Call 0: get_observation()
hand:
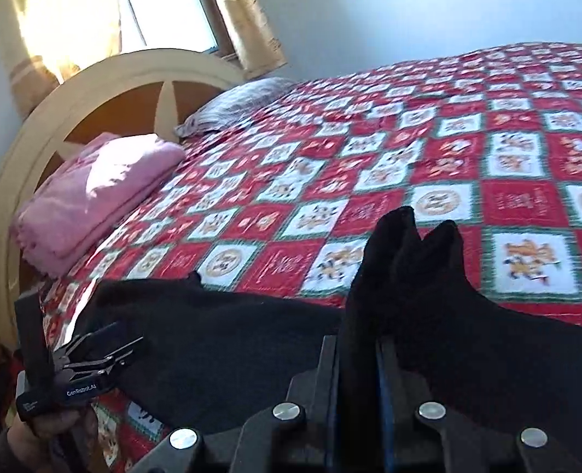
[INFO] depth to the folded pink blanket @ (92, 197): 855 mm
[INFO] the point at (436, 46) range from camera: 1882 mm
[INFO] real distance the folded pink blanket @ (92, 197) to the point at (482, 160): 959 mm
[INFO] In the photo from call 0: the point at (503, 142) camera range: 438 mm
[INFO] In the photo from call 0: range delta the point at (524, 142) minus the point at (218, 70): -1349 mm
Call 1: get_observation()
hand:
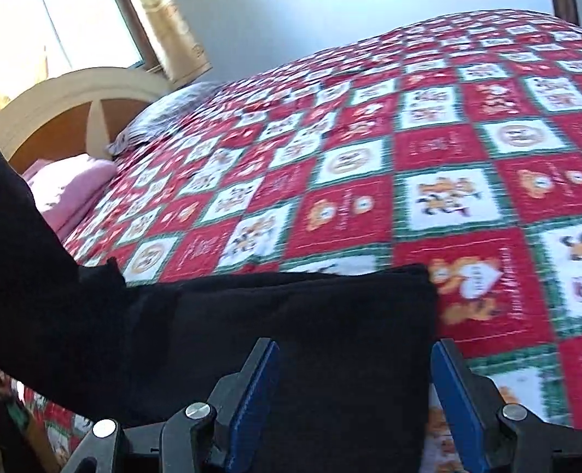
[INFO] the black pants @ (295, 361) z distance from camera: 196 mm
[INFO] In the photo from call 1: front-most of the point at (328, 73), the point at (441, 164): the point at (441, 164)
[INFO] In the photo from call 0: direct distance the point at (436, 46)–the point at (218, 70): 1431 mm
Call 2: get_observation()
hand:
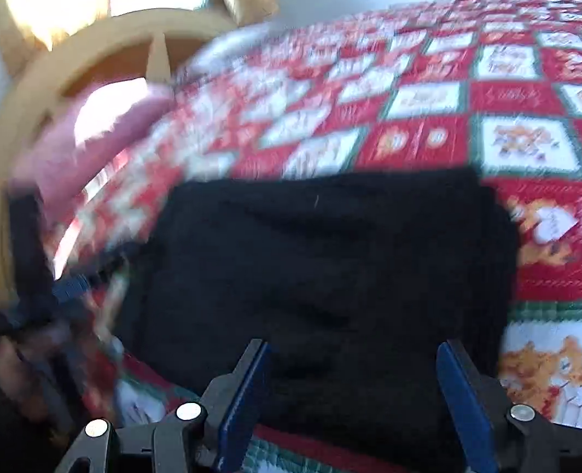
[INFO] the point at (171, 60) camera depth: 1485 mm
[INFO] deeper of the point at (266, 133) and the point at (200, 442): the point at (266, 133)
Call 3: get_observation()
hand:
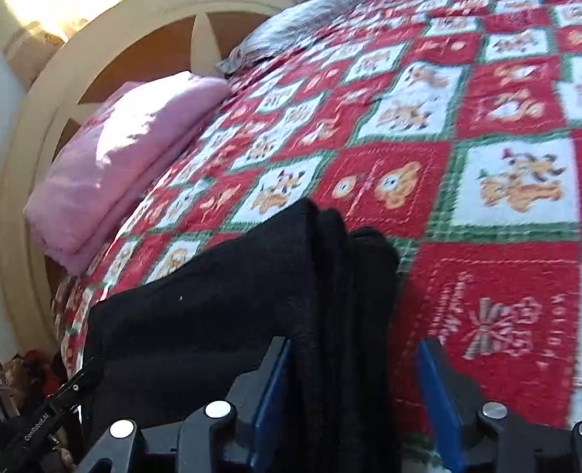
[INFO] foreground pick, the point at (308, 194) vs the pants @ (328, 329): the pants @ (328, 329)
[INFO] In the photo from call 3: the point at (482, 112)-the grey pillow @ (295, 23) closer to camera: the point at (482, 112)
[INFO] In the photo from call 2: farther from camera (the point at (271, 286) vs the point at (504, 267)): the point at (271, 286)
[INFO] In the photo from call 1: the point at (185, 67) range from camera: 1882 mm
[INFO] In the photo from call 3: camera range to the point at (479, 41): 317 mm
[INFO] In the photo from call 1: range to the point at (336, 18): 1954 mm
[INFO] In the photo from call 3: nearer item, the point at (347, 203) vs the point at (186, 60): the point at (347, 203)
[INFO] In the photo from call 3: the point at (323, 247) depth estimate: 153 mm
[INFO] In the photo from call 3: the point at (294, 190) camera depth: 289 mm
